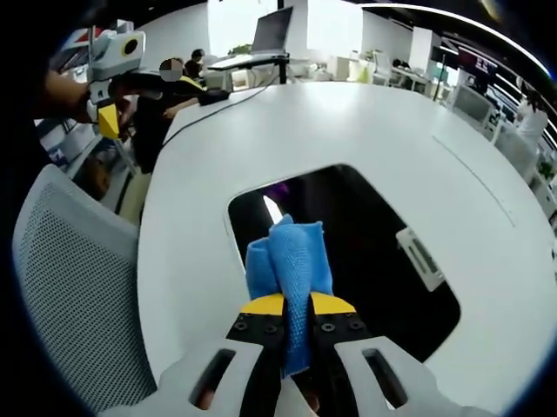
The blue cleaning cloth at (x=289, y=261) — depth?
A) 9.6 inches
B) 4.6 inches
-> B
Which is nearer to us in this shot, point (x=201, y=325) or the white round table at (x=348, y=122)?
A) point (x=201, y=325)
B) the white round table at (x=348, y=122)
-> A
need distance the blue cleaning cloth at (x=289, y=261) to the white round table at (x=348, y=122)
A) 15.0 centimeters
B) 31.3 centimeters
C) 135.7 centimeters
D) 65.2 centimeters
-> B
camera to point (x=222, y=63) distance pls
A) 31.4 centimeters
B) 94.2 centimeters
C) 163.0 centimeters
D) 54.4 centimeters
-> D
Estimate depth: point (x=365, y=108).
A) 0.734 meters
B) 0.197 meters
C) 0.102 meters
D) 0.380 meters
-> D
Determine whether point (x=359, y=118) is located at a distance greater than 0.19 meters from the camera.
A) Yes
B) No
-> A
